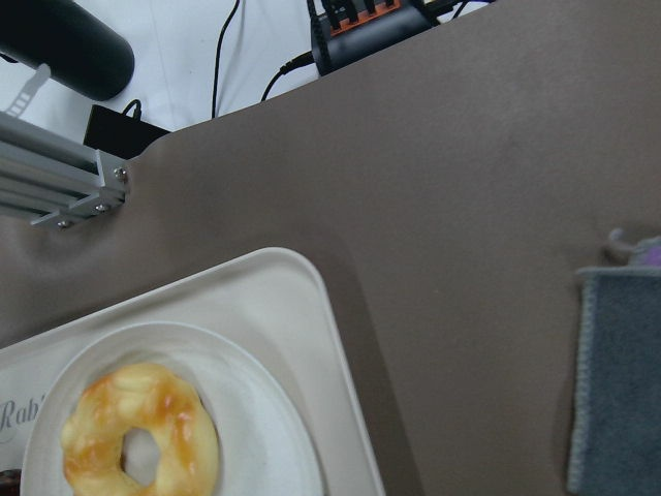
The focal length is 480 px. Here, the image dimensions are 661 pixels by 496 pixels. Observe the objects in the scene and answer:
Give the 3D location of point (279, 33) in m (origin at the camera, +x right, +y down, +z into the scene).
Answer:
(-0.046, -0.187, 0.420)

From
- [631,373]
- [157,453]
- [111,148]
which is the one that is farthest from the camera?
[111,148]

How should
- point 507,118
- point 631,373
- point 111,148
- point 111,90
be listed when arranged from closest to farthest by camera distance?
point 631,373, point 507,118, point 111,148, point 111,90

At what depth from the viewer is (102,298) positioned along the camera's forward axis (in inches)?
12.91

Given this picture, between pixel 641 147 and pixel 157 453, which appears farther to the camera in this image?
pixel 157 453

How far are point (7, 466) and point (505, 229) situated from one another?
1.225 feet

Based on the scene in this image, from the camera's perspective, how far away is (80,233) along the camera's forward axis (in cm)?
34.1

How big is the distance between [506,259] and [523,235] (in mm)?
15

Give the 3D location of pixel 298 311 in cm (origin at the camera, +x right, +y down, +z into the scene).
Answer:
(-1.9, 3.9, 28.3)

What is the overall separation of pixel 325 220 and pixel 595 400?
167 millimetres

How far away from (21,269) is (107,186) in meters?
0.11

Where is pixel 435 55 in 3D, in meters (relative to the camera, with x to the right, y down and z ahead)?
(0.060, -0.111, 0.277)

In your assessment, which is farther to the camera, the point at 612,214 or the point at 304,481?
the point at 304,481

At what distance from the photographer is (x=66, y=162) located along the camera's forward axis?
29.3cm

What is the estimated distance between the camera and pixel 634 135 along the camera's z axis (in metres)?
0.24

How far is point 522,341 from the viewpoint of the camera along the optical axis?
0.24m

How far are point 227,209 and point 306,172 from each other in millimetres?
57

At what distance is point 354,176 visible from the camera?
0.28m

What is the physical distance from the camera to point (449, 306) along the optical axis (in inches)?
10.14

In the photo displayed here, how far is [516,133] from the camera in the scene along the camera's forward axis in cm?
25.8

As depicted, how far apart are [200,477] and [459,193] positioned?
213 millimetres

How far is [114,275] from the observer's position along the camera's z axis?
12.89 inches
